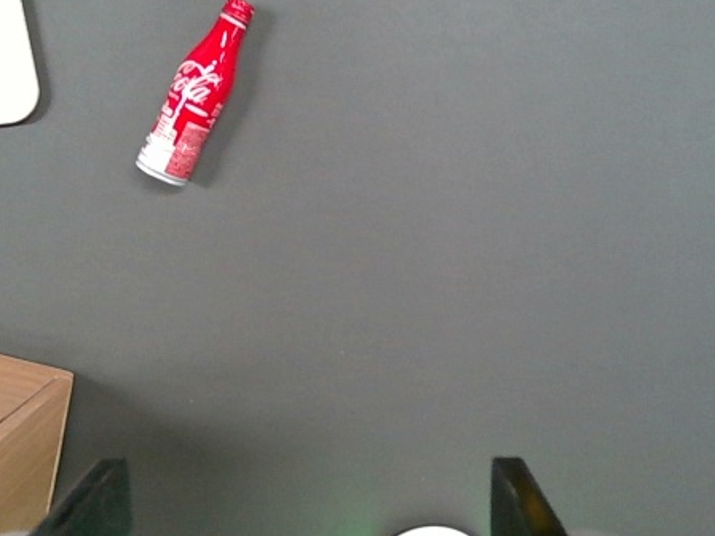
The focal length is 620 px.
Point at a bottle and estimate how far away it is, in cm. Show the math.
Location: (201, 83)
Edges: (157, 178), (242, 0)
Apparent size = sqrt((242 - 157)^2 + (178 - 0)^2) = 197 px
Real size: about 19.0 cm
Depth = focal length * real size / apparent size = 620 * 19.0 / 197 = 59.8 cm
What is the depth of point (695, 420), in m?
0.699
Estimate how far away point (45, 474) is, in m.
0.663
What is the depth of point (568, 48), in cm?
61.8
